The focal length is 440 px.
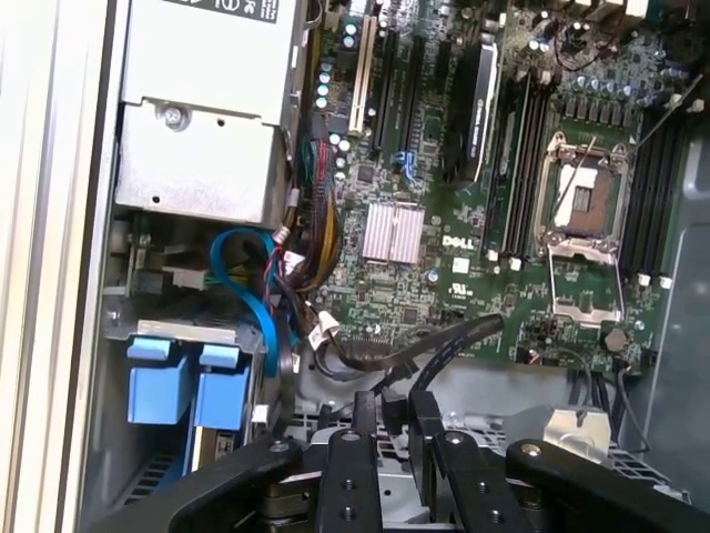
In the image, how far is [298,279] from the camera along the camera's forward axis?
0.914 feet

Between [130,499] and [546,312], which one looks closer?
[130,499]

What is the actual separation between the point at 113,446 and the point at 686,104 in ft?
1.553

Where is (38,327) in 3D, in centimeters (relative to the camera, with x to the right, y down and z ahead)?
(-24.5, 4.3, 33.5)

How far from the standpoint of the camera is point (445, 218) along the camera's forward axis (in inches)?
13.66

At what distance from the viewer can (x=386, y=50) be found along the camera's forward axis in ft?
1.063

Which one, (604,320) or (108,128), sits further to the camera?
(604,320)

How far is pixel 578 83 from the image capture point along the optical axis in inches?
13.43

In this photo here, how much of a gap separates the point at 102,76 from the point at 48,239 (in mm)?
214

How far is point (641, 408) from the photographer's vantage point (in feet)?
1.251

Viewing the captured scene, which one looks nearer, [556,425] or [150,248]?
[150,248]

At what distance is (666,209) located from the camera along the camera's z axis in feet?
1.197

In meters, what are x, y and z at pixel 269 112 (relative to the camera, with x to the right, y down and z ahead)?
(-0.037, -0.068, 0.186)

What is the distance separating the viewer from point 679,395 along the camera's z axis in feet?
1.167

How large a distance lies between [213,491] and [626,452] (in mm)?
391

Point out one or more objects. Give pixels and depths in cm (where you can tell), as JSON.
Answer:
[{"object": "black disk wire", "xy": [444, 343]}, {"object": "blue wire", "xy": [257, 304]}, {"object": "silver labelled box", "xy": [201, 111], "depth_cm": 18.4}]

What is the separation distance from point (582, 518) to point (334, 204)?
20.1 centimetres

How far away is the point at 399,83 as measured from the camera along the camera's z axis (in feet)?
1.084
